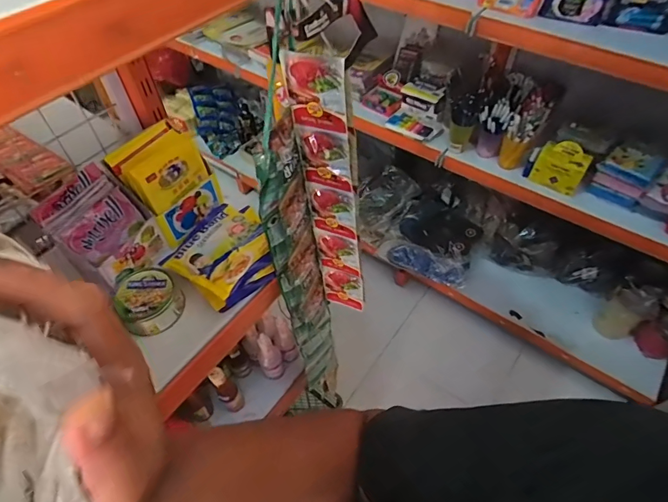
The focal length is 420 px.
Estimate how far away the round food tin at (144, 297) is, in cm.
53.8
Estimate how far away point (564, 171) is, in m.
1.084
